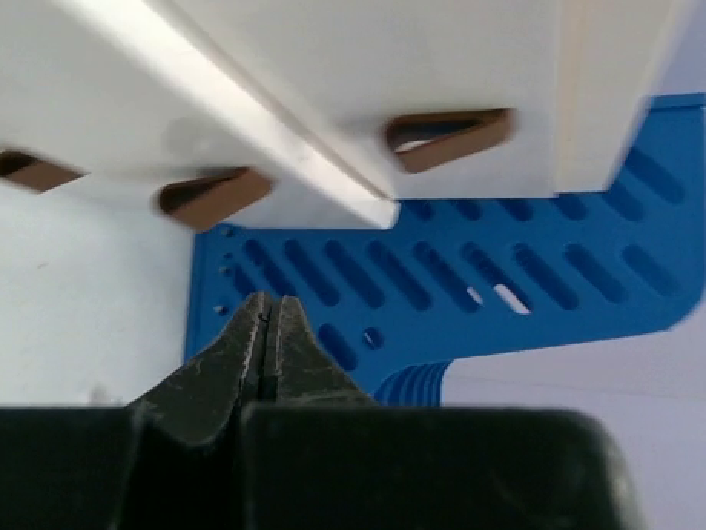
How much greater is the camera distance to the point at (249,277) than to the brown handles seen at (445,139)?
1. 9.0 inches
2. 15.7 inches
1
camera to the point at (579,298) distance pls
1. 37.1 inches
2. 22.4 inches
3. 8.1 inches
4. 13.5 inches
4
Between the brown handles seen at (445,139) and the point at (628,53), how far is it?
1. 0.4 inches
2. 0.9 inches
3. 4.0 inches
4. 1.9 inches
4
What's the distance to the point at (376,337) from the camera position?
1. 14.7 inches
2. 30.4 inches
3. 63.1 inches
4. 7.1 inches
1
Checking: how far is the point at (106,26) from the point at (636,252)?
1. 46.7 inches
2. 12.0 inches
3. 92.4 inches
4. 23.6 inches
2
Is the point at (31,274) nearer to the point the photo was taken from than the point at (106,26)?
1. Yes
2. No
2
Has the point at (628,53) got more than 3 inches of space between it and the camera?
1. Yes
2. No
1
Tell me how far into the scene the point at (636,252) sits, measured from the camera.
1. 34.2 inches
2. 21.3 inches
3. 13.2 inches
3
